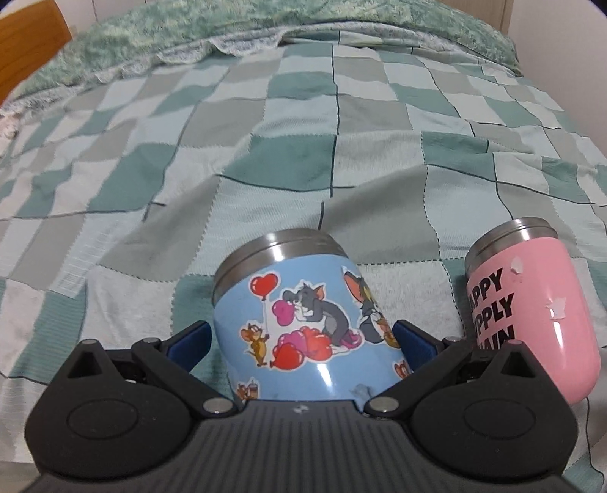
Is the green-and-grey checked quilt near (304, 151) nearer to the point the photo was taken from than the upside-down blue cup near (304, 322)? True or false?
false

The checked bed near (266, 151) — depth in millimeters? Leave out the unit.
269

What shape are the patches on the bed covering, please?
Roughly square or rectangular

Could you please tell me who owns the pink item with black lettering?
I can't tell from the photo who owns it.

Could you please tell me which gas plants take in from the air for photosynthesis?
Plants take in carbon dioxide for photosynthesis.

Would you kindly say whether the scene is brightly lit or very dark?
Brightly lit

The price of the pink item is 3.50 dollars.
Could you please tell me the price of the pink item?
The pink item's price is 3.50 dollars.

